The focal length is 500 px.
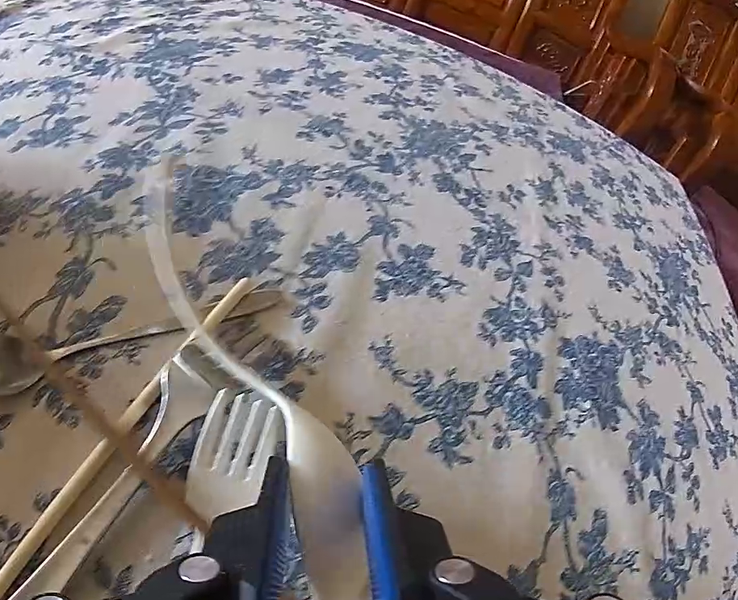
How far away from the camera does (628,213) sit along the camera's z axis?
1.362 ft

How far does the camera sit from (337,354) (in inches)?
8.06

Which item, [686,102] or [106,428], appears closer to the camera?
[106,428]

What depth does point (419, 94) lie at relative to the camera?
1.393 ft

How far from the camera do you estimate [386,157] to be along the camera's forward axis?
322 millimetres

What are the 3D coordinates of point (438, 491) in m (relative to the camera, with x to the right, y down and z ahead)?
(0.027, 0.071, 0.177)

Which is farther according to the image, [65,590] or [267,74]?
[267,74]

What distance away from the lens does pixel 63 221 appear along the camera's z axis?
20.6cm

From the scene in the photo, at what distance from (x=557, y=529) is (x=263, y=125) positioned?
28.5 cm

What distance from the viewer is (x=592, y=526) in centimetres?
18.6

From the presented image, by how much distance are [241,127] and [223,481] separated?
23.3 cm

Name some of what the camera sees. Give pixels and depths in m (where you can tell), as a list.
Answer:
- white spoon (321, 455)
- white fork (232, 446): 0.153 m

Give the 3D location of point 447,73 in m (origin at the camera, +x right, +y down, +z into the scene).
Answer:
(0.088, -0.246, 0.497)

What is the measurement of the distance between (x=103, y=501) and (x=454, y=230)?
0.767 ft

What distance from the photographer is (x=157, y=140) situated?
0.270 meters

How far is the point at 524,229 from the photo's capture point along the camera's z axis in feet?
1.056

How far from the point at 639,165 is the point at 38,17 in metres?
0.697

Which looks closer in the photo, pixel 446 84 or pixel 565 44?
pixel 446 84
